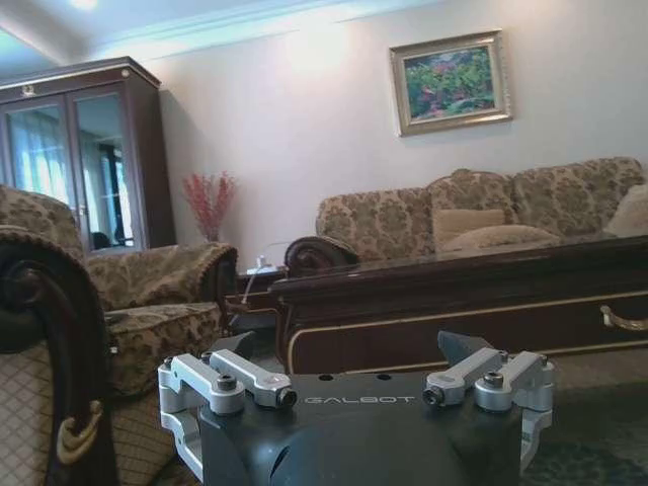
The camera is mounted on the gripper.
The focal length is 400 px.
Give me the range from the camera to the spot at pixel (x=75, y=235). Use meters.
1.62 m
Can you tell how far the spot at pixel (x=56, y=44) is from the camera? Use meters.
2.99 m
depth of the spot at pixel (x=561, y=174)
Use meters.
2.45 m
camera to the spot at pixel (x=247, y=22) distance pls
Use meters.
3.01 m
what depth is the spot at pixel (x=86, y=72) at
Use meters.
2.67 m
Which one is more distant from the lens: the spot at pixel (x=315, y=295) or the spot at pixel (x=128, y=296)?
the spot at pixel (x=128, y=296)
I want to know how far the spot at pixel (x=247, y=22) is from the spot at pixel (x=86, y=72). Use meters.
1.20 m
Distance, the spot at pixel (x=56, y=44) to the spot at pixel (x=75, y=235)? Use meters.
2.27 m
